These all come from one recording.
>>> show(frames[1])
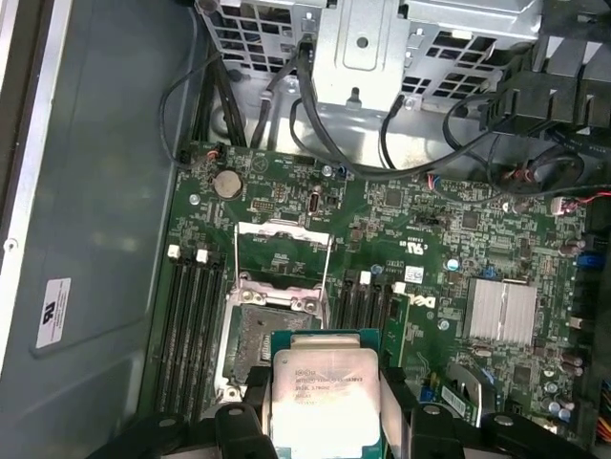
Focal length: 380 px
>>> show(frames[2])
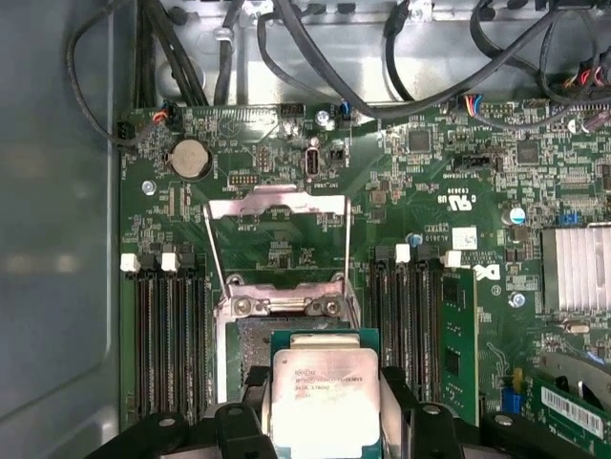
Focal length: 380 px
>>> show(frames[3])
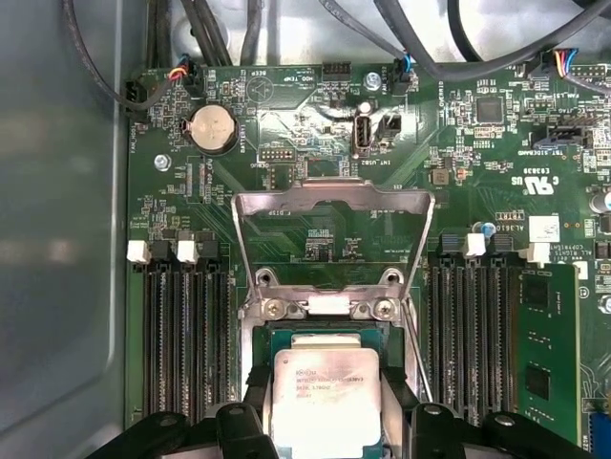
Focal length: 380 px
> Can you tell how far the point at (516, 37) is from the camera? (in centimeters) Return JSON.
{"value_cm": 18.1}
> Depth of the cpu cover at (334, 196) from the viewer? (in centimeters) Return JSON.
{"value_cm": 16.4}
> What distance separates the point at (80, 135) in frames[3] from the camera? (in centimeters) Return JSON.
{"value_cm": 14.2}
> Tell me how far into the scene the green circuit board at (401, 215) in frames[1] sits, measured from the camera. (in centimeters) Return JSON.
{"value_cm": 28.0}
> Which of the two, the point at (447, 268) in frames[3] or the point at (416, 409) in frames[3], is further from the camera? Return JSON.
{"value": "point at (447, 268) in frames[3]"}
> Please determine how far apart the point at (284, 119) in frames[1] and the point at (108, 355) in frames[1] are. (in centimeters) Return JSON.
{"value_cm": 20.7}
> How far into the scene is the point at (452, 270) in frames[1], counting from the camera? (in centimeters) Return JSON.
{"value_cm": 27.5}
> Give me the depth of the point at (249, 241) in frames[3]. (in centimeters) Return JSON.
{"value_cm": 16.7}
